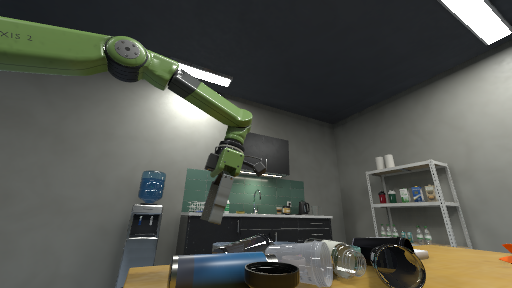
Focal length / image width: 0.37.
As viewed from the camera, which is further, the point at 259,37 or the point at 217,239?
the point at 259,37

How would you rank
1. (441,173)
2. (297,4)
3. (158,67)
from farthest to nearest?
1. (441,173)
2. (297,4)
3. (158,67)

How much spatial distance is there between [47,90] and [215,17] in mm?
2195

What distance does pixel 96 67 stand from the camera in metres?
0.376

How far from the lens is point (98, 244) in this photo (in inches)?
87.74

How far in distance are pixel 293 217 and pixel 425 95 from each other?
2707 mm

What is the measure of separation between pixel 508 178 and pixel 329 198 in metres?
2.292

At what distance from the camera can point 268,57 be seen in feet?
8.912

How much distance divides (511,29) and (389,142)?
70.96 inches

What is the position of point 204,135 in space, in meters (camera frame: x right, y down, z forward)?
(-0.804, -0.133, 3.153)

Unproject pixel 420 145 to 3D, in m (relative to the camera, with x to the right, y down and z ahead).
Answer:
(2.446, 0.022, 3.004)

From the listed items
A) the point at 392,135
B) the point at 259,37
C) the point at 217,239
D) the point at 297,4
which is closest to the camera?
the point at 297,4

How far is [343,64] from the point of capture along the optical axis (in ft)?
9.220

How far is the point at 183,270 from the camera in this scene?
365 mm

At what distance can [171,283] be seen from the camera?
350 mm

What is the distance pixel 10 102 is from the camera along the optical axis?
223.7cm

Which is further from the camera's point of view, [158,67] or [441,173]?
[441,173]

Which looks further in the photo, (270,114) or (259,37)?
(270,114)

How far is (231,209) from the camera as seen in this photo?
9.859ft

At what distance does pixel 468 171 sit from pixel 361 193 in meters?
1.511

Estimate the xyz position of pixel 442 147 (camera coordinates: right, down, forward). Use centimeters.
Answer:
(255.4, 4.8, 276.7)

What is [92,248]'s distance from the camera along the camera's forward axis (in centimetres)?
219.7

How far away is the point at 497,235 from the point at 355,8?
2.884 metres
